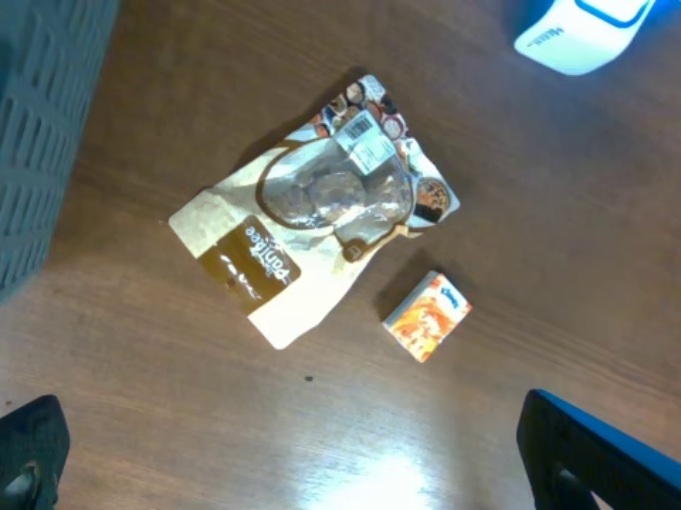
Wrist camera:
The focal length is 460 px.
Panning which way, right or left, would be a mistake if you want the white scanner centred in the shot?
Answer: left
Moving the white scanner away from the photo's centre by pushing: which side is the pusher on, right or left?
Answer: left
